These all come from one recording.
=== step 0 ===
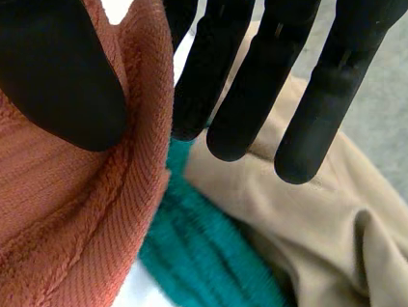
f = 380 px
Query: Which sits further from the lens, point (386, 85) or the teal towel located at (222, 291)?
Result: Point (386, 85).
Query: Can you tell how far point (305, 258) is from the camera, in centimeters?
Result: 18.3 cm.
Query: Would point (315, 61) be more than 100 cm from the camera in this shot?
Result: No.
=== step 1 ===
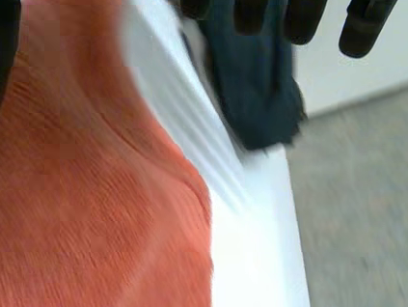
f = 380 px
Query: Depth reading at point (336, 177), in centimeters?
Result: 77.6 cm.
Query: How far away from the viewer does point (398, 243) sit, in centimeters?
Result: 64.7 cm.
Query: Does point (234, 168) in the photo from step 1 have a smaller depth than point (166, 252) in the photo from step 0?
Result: No.
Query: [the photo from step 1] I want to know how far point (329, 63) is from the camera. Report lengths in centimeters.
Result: 78.3 cm.
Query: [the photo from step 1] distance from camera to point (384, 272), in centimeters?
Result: 63.0 cm.
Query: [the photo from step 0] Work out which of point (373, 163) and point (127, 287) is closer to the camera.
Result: Point (127, 287).
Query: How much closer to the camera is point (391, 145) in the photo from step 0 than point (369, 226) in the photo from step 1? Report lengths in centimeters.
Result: 11.9 cm.
